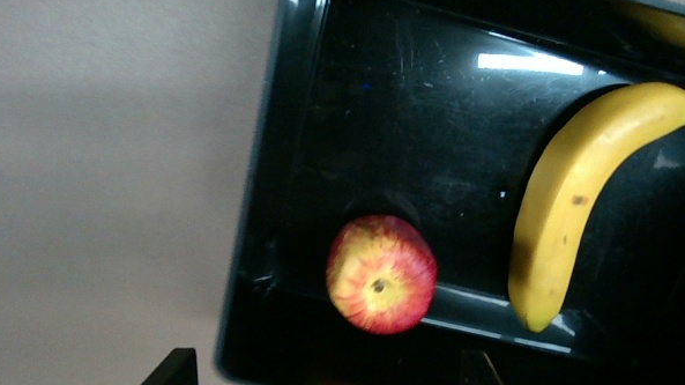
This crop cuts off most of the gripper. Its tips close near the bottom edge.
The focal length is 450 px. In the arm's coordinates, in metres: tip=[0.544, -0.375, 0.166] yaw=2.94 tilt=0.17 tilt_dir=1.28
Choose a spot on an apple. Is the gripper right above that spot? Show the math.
Apple: at (380, 289)
Going straight down, the gripper lands at: (342, 263)
Gap right in the picture ≈ 0.023 m
Gap up in the picture ≈ -0.017 m
Picture right, in the arm's axes = (cos(yaw), sin(yaw)) = (cos(2.94), sin(2.94)) = (-0.980, 0.200)
Picture up, in the arm's axes = (-sin(yaw), cos(yaw)) = (-0.200, -0.980)
Move = gap right × picture right + gap up × picture up = 0.023 × (-0.980, 0.200) + (-0.017) × (-0.200, -0.980) = (-0.019, 0.021) m
Target = tip + move = (0.544, -0.375) + (-0.019, 0.021) = (0.525, -0.354) m
Length of the move = √((-0.019)² + 0.021²) = 0.028 m
Lined up (within 0.02 m)? 0.028 ≥ 0.02, so no
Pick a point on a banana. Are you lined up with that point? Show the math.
Banana: at (567, 212)
Going straight down, the gripper lands at: (342, 263)
Gap right in the picture ≈ 0.141 m
Gap up in the picture ≈ 0.024 m
Picture right, in the arm's axes = (cos(yaw), sin(yaw)) = (cos(2.94), sin(2.94)) = (-0.980, 0.200)
Picture up, in the arm's axes = (-sin(yaw), cos(yaw)) = (-0.200, -0.980)
Move = gap right × picture right + gap up × picture up = 0.141 × (-0.980, 0.200) + 0.024 × (-0.200, -0.980) = (-0.143, 0.005) m
Target = tip + move = (0.544, -0.375) + (-0.143, 0.005) = (0.401, -0.370) m
Length of the move = √((-0.143)² + 0.005²) = 0.143 m
Lined up (within 0.02 m)? 0.143 ≥ 0.02, so no
